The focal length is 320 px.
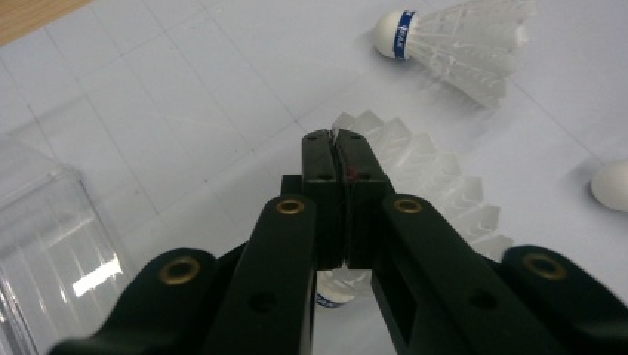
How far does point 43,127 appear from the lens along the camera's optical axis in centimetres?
18.5

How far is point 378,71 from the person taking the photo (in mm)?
197

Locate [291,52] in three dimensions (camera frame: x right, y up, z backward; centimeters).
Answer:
(-1.5, 7.9, -20.1)

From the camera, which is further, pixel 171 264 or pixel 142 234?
pixel 142 234

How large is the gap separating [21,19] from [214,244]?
19.8 cm

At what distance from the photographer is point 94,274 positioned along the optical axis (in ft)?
0.523

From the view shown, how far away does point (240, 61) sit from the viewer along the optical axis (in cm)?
19.9

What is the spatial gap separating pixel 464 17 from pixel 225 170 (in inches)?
5.71

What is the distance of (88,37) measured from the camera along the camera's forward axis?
0.671ft

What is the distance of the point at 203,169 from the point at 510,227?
0.167 meters

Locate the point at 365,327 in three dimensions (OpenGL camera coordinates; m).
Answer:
(0.024, -0.072, -0.154)

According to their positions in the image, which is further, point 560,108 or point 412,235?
point 560,108

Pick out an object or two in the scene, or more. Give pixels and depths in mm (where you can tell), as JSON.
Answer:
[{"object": "held shuttlecock", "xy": [436, 178]}, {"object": "tray", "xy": [45, 244], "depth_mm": 164}]

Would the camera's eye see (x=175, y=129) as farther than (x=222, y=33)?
No

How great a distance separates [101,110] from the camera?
0.189 metres

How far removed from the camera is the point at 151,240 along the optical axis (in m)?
0.166

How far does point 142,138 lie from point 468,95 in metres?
0.193

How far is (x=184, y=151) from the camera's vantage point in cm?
18.0
